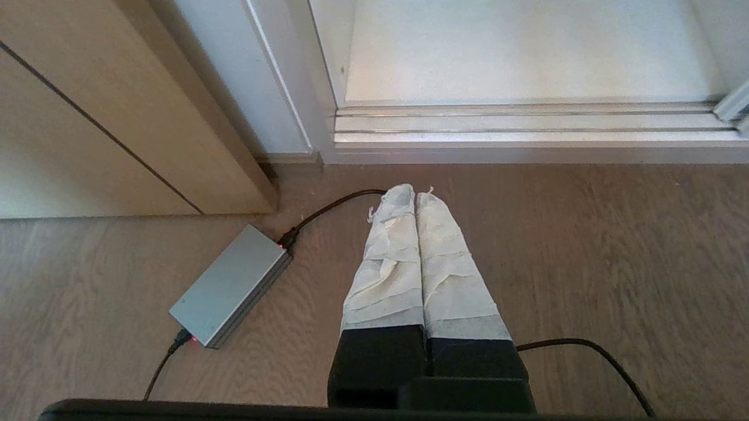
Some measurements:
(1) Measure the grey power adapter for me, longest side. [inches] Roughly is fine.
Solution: 8 inches
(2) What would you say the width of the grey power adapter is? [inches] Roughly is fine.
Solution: 4 inches
